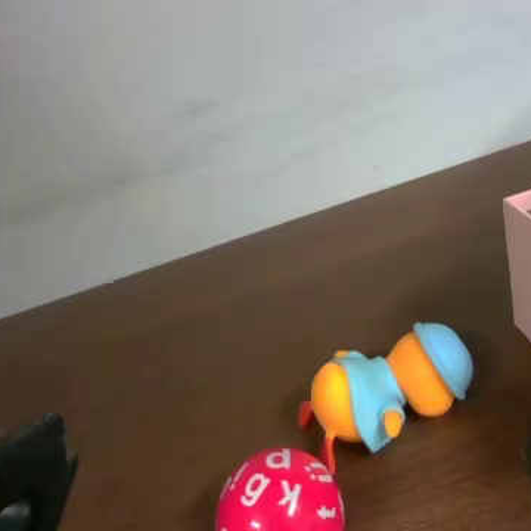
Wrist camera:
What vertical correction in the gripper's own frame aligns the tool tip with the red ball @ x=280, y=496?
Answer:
Shift 11.3cm down.
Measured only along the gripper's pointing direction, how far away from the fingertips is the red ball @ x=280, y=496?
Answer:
Something like 7.5cm.
